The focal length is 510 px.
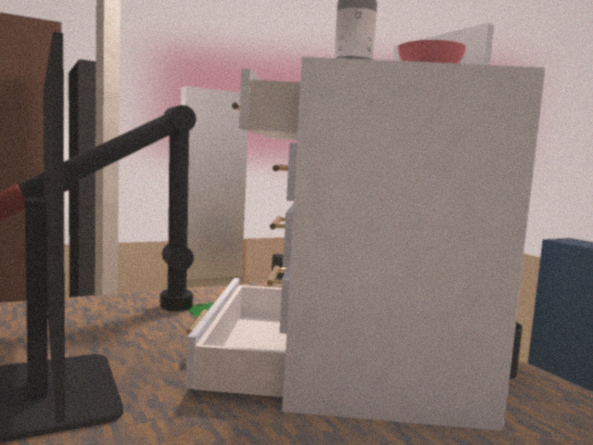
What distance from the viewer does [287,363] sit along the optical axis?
0.701m

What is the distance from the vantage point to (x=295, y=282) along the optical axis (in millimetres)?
686

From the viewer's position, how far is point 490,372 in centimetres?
68.3

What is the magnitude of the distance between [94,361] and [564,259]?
217.8cm

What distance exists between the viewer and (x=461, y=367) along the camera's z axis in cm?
68.5

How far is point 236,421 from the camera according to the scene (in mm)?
680

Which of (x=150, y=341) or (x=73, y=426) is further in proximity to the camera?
(x=150, y=341)

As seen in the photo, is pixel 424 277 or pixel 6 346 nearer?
pixel 424 277

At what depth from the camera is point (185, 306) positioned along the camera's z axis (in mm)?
1129

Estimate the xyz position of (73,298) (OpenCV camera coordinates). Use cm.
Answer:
(-51.7, 17.7, 117.3)

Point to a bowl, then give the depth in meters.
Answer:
(432, 51), 0.679 meters

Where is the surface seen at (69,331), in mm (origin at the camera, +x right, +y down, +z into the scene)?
(-435, 209, 970)

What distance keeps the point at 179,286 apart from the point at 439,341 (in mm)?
638

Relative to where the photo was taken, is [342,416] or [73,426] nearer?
[73,426]

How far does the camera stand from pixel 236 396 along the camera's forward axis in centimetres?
74.9

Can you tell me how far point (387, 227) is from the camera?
66.8 centimetres

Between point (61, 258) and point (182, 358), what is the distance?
18.70 inches

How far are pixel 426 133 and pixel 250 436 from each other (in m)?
0.449
